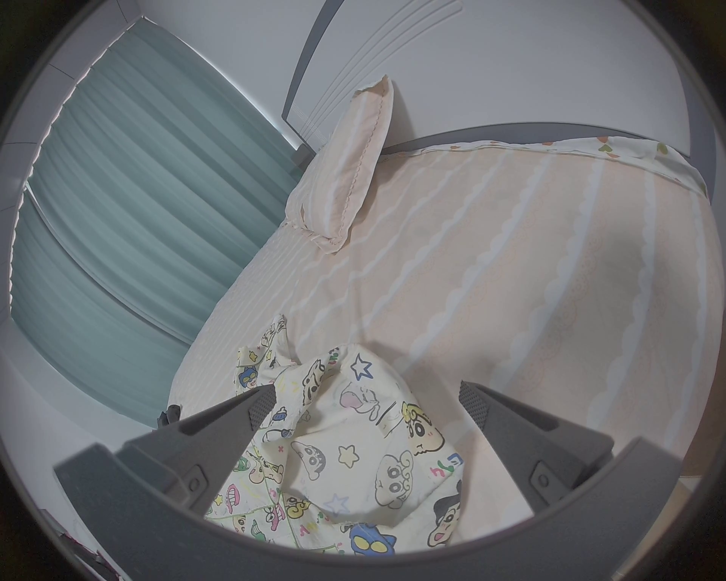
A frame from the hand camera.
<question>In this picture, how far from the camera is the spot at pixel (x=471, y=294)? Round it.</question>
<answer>17cm</answer>
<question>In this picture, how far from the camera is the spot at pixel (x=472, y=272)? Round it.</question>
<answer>19cm</answer>
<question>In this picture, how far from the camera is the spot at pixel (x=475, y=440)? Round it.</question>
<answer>11cm</answer>
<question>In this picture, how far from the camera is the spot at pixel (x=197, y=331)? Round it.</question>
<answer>130cm</answer>
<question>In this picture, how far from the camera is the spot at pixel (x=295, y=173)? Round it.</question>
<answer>133cm</answer>
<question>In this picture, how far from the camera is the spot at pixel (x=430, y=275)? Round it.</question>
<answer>22cm</answer>
